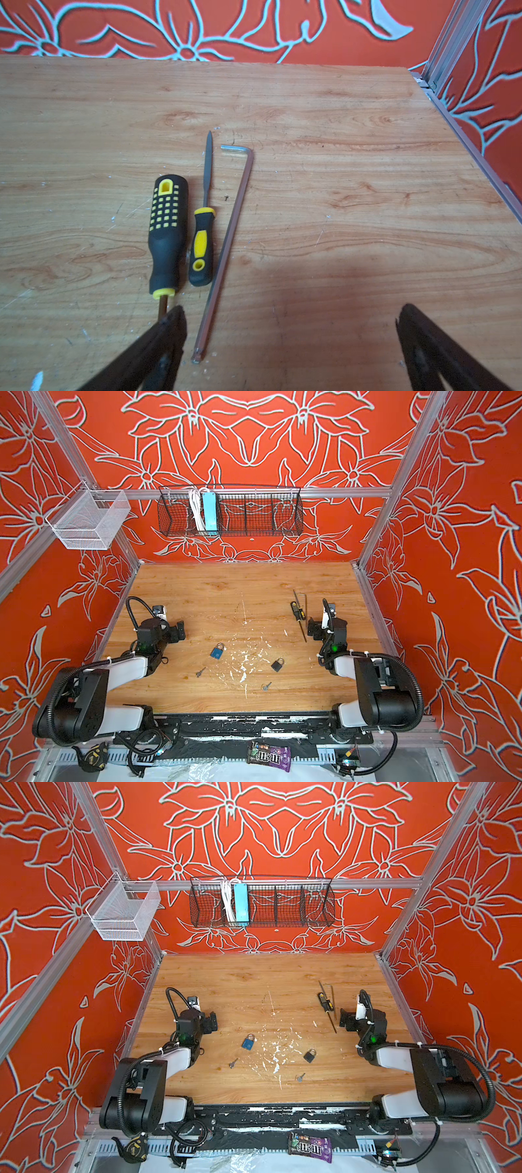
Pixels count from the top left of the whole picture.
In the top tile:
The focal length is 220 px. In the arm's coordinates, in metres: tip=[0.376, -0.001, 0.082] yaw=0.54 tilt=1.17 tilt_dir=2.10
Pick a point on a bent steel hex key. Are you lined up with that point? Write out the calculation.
Bent steel hex key: at (233, 223)
Going straight down, the gripper lands at: (288, 343)
Offset right in the image ≈ -0.049 m
Offset up in the image ≈ 0.083 m
Image right, in the arm's axes = (cos(yaw), sin(yaw)) = (cos(0.54), sin(0.54)) = (0.858, 0.514)
Image up, in the arm's axes = (-sin(yaw), cos(yaw)) = (-0.514, 0.858)
Move = offset right · image right + offset up · image up = -0.049 · (0.858, 0.514) + 0.083 · (-0.514, 0.858) = (-0.085, 0.046) m
Goal = tip + move = (0.376, -0.001) + (-0.085, 0.046) = (0.291, 0.045) m
Distance to move = √((-0.085)² + 0.046²) = 0.097 m
Lined up (within 0.02 m)? 0.097 ≥ 0.02, so no
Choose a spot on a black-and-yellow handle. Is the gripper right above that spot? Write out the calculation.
Black-and-yellow handle: at (203, 244)
Going straight down, the gripper lands at: (288, 343)
Offset right in the image ≈ -0.066 m
Offset up in the image ≈ 0.058 m
Image right, in the arm's axes = (cos(yaw), sin(yaw)) = (cos(0.54), sin(0.54)) = (0.858, 0.514)
Image up, in the arm's axes = (-sin(yaw), cos(yaw)) = (-0.514, 0.858)
Move = offset right · image right + offset up · image up = -0.066 · (0.858, 0.514) + 0.058 · (-0.514, 0.858) = (-0.086, 0.016) m
Goal = tip + move = (0.376, -0.001) + (-0.086, 0.016) = (0.290, 0.015) m
Distance to move = √((-0.086)² + 0.016²) = 0.087 m
Lined up (within 0.02 m)? 0.087 ≥ 0.02, so no
